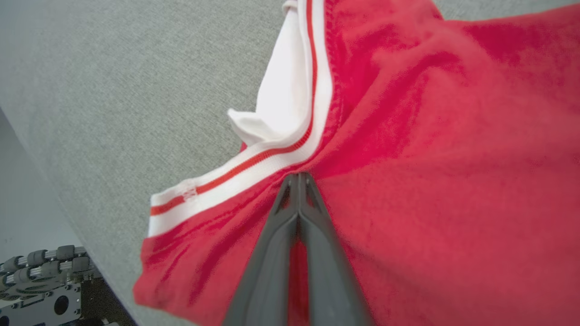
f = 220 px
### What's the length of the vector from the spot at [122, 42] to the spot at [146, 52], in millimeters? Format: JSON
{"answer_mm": 33}

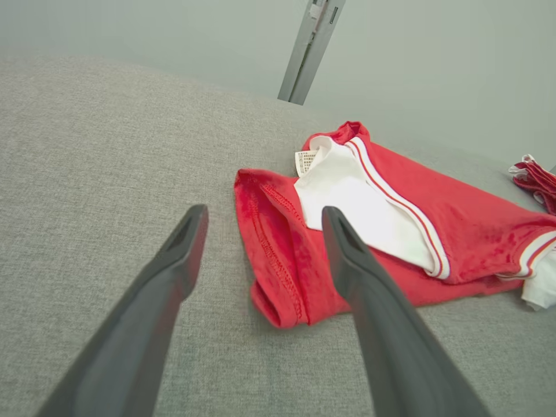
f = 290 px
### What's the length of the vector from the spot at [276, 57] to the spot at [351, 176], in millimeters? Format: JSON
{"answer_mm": 546}

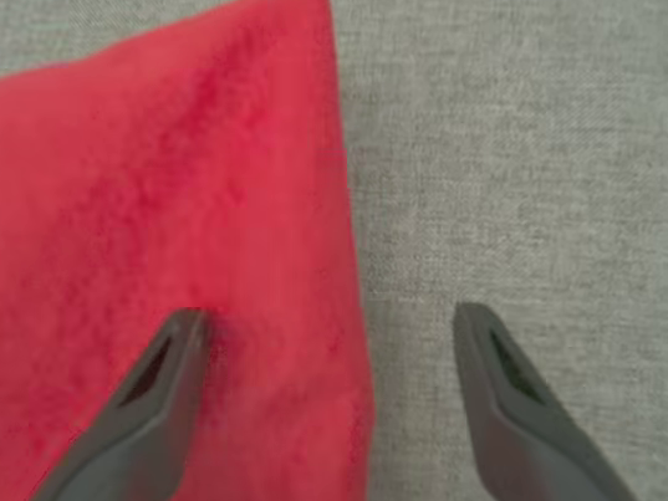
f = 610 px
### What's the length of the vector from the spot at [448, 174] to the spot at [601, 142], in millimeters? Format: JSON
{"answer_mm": 34}

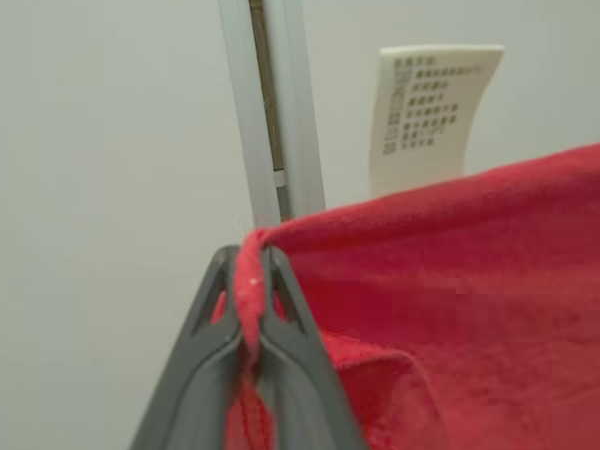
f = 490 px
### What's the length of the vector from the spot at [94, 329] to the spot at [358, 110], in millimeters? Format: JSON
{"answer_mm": 351}

